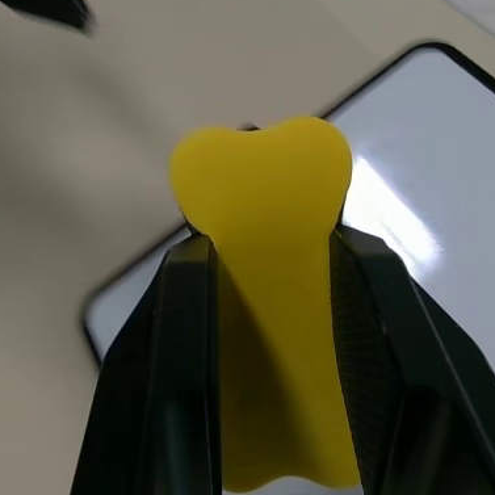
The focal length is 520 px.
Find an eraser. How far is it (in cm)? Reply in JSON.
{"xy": [263, 202], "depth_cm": 9.7}
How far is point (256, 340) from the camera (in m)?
0.095
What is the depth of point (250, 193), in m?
0.097
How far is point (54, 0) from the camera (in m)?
0.172
